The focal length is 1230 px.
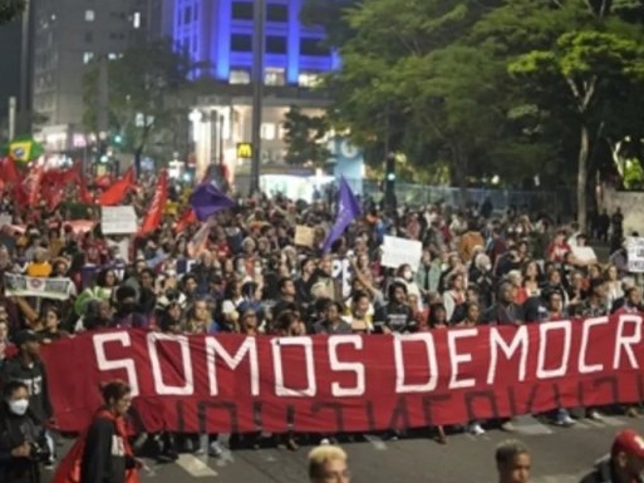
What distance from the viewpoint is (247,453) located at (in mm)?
12119

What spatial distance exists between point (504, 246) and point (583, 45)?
12.9m

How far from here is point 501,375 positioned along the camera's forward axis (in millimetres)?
13044

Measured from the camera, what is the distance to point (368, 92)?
46.5 meters

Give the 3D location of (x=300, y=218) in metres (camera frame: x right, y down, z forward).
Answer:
(-0.55, -0.58, 31.69)

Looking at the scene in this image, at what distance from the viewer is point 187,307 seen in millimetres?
13591

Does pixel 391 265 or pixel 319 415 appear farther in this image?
pixel 391 265

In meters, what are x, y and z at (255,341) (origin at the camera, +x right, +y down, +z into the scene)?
(-0.65, 0.99, 12.08)

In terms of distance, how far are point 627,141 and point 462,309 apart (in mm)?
32396

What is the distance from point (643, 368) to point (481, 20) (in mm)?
27218

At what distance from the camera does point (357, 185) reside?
6102 centimetres

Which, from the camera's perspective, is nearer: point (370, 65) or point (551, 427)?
point (551, 427)

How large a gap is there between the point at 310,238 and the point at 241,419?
11.4 metres

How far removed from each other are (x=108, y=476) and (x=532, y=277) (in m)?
10.0

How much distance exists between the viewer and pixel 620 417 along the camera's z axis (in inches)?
548

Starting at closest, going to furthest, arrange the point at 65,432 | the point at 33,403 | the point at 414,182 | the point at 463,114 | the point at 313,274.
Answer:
the point at 33,403 → the point at 65,432 → the point at 313,274 → the point at 463,114 → the point at 414,182

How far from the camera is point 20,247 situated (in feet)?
68.3

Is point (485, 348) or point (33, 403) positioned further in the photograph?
point (485, 348)

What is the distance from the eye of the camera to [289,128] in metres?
76.0

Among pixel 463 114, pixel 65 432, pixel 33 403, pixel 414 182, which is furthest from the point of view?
pixel 414 182

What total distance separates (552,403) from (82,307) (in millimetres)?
5602

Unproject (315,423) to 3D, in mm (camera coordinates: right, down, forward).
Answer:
(-63, 1826, 12344)

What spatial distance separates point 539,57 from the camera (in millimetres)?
34957
